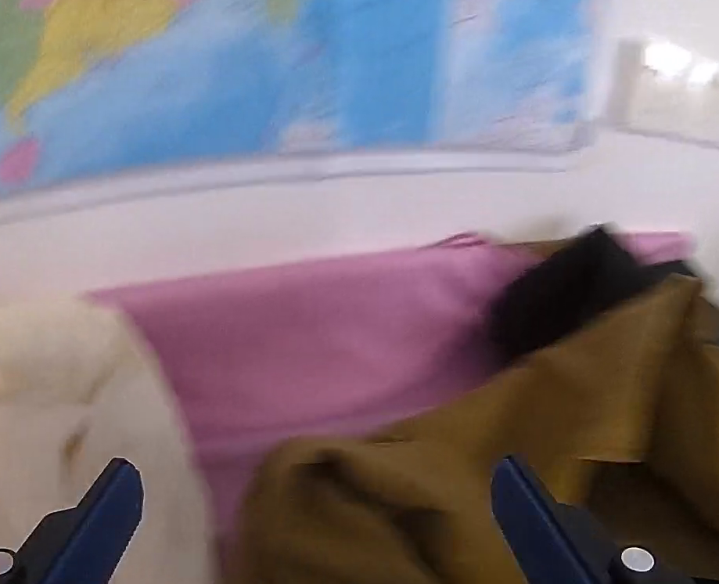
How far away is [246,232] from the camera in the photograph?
0.36 m

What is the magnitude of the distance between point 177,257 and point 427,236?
21.0cm

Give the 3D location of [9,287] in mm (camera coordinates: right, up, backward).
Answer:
(-281, 10, -318)

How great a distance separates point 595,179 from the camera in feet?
1.42

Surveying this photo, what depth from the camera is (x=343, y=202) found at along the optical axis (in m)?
0.37

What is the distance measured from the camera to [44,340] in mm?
235

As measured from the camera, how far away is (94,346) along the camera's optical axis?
0.25 meters

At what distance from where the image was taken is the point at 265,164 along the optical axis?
334 mm

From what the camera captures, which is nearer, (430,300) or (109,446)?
(109,446)

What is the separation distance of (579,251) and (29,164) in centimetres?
46.5

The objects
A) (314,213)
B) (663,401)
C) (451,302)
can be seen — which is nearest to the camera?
(663,401)

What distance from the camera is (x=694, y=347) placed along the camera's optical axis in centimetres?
24.3

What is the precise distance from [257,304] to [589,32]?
36.2cm

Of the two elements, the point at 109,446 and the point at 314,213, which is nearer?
the point at 109,446

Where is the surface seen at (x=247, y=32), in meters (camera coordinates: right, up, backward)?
(-0.067, 0.167, -0.271)

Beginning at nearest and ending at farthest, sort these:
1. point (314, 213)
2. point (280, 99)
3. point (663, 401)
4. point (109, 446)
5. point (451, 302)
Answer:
point (109, 446)
point (663, 401)
point (280, 99)
point (314, 213)
point (451, 302)

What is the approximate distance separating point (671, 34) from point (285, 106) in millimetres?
372

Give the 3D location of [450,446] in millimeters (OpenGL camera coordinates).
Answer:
(54, -88, -267)

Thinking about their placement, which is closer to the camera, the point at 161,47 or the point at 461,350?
the point at 161,47

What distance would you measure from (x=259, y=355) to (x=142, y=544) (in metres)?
0.22

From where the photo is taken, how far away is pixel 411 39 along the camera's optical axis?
0.30 m

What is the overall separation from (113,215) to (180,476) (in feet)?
0.66

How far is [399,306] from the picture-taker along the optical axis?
42.3cm
